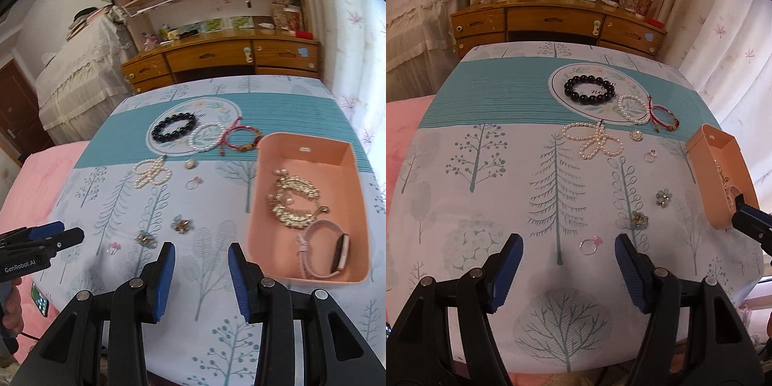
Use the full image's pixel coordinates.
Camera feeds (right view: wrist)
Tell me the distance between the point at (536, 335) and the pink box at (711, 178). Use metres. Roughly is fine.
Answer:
Straight line: 0.30 metres.
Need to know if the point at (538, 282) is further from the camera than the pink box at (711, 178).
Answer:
no
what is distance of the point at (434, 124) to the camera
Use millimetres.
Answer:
It's roughly 208 millimetres from the lens.
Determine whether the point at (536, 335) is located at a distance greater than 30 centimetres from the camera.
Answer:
no
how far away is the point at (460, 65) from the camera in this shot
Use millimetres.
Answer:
I'd say 280 millimetres.
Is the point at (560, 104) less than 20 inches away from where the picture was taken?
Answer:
yes
